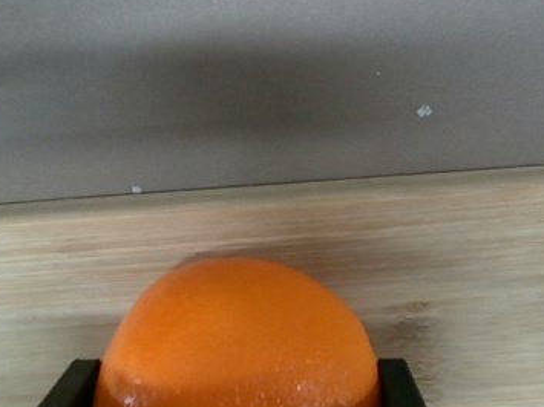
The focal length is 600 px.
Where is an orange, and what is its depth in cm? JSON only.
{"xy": [238, 395], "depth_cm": 12.4}
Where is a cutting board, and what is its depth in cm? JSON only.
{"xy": [466, 270], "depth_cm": 17.3}
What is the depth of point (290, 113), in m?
0.173
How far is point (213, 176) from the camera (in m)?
0.178
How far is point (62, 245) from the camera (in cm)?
16.9
